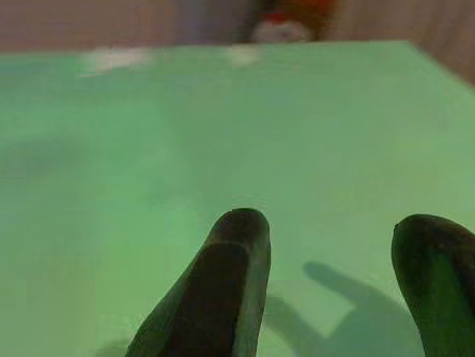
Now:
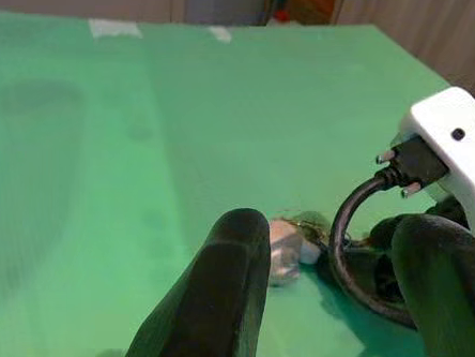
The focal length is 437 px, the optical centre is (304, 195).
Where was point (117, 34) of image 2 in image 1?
[123, 67]
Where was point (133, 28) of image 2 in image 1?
[140, 57]
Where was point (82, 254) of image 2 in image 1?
out of view
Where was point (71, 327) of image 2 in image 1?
out of view
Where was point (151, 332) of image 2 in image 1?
on the gripper
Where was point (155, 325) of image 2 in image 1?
on the gripper
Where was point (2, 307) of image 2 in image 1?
out of view
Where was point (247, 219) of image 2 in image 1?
on the gripper
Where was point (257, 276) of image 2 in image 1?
on the gripper
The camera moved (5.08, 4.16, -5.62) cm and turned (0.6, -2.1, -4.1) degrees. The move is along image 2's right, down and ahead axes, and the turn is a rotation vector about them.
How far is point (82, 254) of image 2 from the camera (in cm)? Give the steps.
In image 1: out of view, so can't triangulate
Depth ~ 21.9 cm
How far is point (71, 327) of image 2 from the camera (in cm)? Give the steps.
In image 1: out of view, so can't triangulate
Depth ~ 19.2 cm
